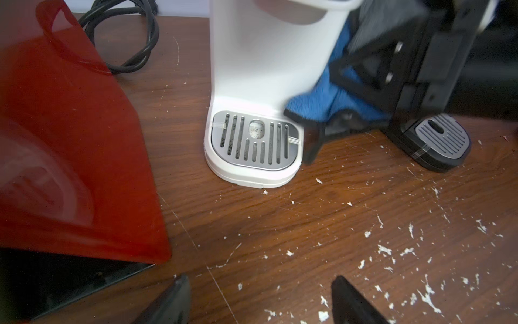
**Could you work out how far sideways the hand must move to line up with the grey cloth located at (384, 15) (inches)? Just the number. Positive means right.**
+4.1

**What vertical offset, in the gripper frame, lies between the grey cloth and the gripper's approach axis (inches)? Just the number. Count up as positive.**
+5.0

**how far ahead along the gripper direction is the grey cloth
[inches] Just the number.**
5.0

